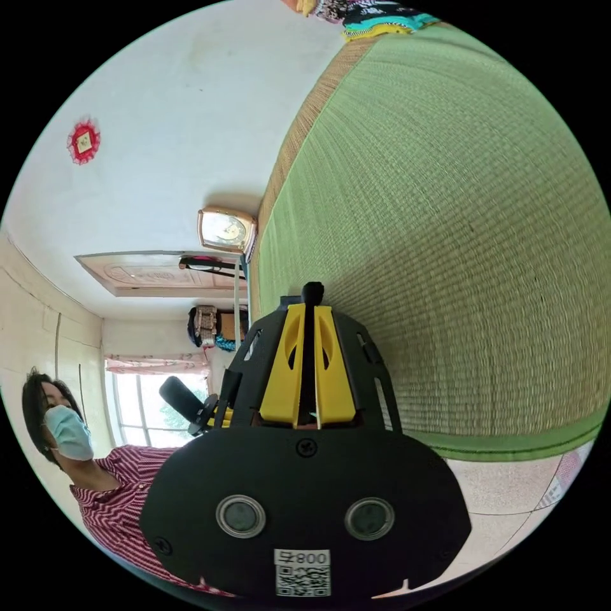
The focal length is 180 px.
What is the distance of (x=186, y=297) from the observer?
2747 mm

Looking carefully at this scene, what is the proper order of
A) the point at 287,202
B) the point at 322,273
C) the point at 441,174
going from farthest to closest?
the point at 287,202
the point at 322,273
the point at 441,174

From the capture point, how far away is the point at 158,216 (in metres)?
1.12

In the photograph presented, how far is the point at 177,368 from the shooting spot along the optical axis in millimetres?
3384

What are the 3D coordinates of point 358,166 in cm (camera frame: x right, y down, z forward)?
(11.3, -33.0, 32.7)

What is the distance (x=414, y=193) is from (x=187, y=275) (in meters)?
2.87

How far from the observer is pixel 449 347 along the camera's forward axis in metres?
0.18

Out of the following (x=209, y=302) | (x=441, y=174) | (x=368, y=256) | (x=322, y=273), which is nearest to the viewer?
(x=441, y=174)

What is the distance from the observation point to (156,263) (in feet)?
5.86

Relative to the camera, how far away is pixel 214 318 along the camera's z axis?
316.1 cm

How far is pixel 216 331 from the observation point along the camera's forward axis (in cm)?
322.7

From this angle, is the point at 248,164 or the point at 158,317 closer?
the point at 248,164

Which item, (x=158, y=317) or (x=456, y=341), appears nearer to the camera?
(x=456, y=341)

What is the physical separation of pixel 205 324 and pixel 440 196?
3.59 meters

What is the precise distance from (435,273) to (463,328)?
8.0cm

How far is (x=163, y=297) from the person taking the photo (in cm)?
259.5

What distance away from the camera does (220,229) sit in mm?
1418

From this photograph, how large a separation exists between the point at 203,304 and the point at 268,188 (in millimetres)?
2793

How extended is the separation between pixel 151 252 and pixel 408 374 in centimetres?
248.7

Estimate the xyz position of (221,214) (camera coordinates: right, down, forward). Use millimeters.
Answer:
(-711, -774, 1246)

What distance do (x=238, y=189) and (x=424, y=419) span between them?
156.9 cm

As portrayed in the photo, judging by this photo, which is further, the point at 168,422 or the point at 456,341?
the point at 168,422

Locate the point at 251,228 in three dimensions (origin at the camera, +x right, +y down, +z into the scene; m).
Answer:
(-0.495, -0.698, 1.411)
